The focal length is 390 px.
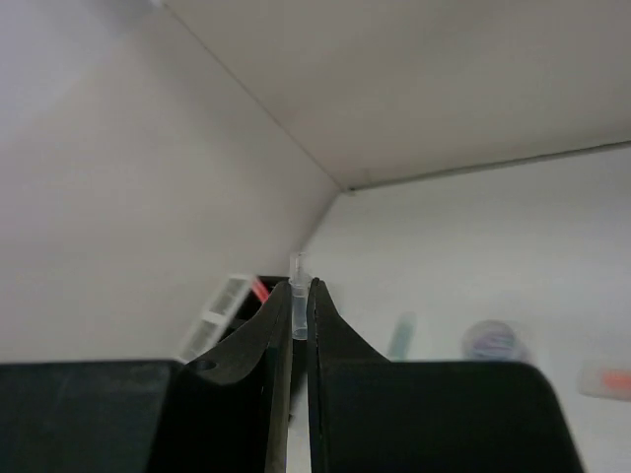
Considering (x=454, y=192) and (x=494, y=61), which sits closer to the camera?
(x=494, y=61)

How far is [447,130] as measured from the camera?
0.679 metres

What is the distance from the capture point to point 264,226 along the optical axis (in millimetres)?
886

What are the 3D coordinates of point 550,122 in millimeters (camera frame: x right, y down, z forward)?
(343, -171, 566)

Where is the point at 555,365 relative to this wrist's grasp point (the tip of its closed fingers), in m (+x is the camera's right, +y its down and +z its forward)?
(0.250, 0.110, 0.246)

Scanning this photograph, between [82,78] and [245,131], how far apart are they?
322 millimetres

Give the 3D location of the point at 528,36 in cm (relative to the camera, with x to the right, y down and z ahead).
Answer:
(26.6, -25.4, 48.3)

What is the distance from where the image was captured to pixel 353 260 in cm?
75.1

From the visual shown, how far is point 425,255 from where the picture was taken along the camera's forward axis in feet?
2.060

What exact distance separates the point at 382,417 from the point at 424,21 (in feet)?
2.016

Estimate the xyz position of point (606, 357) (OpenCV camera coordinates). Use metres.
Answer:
(0.278, 0.114, 0.370)

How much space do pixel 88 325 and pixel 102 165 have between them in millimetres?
289

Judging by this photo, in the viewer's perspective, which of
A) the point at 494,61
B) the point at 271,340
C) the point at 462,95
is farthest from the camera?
the point at 462,95

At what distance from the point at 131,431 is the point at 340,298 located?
679mm

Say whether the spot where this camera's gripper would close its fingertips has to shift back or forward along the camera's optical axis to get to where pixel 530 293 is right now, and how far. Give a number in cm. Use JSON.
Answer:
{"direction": "forward", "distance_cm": 31.5}

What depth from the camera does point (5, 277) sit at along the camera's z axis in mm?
618

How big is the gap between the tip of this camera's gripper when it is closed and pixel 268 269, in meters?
0.745

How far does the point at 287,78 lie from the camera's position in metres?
0.776

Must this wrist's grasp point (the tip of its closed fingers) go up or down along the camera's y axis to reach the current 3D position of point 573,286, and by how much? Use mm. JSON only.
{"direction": "down", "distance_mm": 34}

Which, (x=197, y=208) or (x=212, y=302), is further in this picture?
(x=197, y=208)

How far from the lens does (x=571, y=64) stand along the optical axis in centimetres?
48.6

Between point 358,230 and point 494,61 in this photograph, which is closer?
point 494,61

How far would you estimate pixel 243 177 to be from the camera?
2.826 feet

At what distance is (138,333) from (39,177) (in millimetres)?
320

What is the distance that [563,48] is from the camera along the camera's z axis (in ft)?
1.560

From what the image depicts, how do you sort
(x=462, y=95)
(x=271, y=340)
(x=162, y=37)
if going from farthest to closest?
(x=162, y=37), (x=462, y=95), (x=271, y=340)

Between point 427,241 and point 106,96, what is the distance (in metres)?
0.637
